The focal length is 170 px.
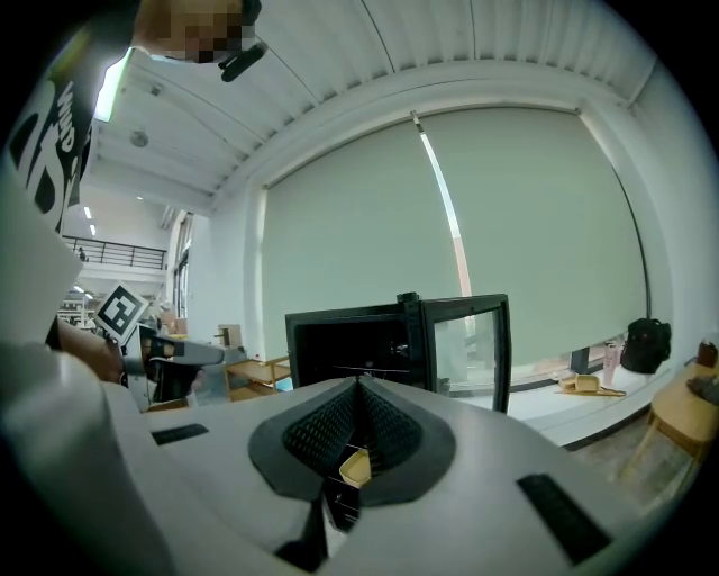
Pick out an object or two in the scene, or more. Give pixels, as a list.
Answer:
- fridge (360, 339)

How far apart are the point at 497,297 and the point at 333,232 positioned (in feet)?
3.861

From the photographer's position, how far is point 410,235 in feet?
3.453

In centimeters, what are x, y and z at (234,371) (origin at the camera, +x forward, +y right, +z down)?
(104.7, -96.0, 62.2)

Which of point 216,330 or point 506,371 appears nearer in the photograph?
point 506,371

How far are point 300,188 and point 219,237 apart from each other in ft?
4.291

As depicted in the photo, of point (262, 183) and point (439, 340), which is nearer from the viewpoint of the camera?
point (439, 340)

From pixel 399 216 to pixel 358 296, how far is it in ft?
2.029

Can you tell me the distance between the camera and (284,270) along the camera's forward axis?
148.1 centimetres

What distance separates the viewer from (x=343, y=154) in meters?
1.318

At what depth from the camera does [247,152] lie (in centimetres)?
145.9

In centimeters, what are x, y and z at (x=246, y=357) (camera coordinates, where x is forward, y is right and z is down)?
(133.3, -104.4, 61.6)

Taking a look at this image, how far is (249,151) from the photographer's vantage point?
1452 millimetres

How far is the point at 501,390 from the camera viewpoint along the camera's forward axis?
1.221 feet

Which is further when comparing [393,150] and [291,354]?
[393,150]

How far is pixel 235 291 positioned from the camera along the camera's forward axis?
1492 mm

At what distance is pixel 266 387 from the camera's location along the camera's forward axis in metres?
1.229

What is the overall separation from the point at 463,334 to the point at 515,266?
0.859m
